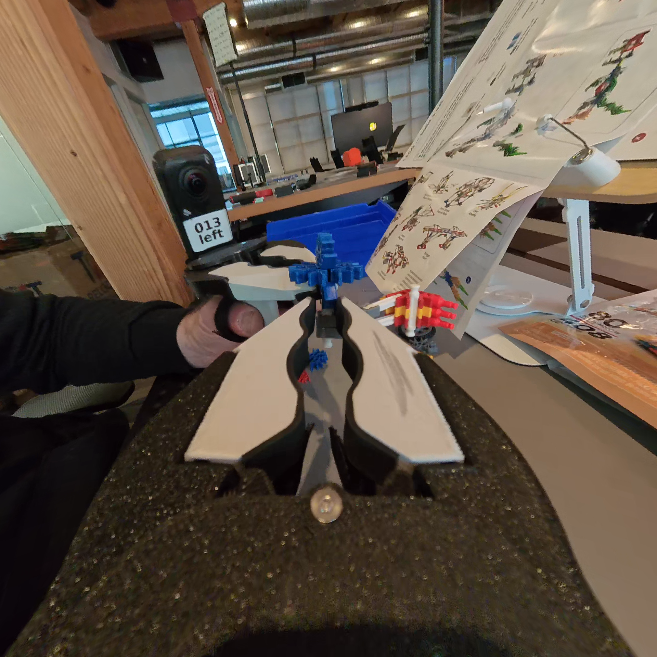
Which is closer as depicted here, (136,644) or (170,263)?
(136,644)

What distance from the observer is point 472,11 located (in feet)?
15.268

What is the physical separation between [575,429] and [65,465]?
0.456 metres

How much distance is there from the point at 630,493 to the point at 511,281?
1.012 feet

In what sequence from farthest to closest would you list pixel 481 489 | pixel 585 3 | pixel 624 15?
pixel 585 3 → pixel 624 15 → pixel 481 489

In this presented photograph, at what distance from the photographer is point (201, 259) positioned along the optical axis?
237 millimetres

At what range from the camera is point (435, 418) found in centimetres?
7.3

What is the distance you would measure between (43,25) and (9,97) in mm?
156

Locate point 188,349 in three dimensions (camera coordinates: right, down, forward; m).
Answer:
(-0.154, 0.023, 0.303)

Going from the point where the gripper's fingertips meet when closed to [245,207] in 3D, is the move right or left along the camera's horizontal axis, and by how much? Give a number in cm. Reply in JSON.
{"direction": "left", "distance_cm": 25.3}

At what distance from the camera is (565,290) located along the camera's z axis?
0.365 metres

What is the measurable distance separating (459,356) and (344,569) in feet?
0.980

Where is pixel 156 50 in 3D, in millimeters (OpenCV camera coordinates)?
(-2789, -4515, 4471)

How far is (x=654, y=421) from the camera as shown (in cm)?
18.5

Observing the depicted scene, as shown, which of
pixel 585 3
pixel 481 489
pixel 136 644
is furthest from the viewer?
pixel 585 3

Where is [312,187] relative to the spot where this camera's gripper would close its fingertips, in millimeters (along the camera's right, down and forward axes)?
(-55, -483, 819)

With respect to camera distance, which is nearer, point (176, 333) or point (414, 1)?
point (176, 333)

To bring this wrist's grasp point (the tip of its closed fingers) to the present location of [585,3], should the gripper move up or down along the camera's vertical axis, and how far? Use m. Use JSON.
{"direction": "up", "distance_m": 0.290}

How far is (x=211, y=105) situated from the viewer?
4.130 metres

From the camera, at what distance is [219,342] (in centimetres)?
26.9

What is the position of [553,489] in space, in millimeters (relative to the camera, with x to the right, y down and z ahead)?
(149, 106, 182)

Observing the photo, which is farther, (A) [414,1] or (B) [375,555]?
(A) [414,1]

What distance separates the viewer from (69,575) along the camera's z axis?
4.5 cm

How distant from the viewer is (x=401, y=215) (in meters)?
0.329

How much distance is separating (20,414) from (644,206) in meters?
2.746

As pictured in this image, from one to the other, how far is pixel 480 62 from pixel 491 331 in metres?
0.375

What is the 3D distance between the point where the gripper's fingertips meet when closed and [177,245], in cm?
88.3
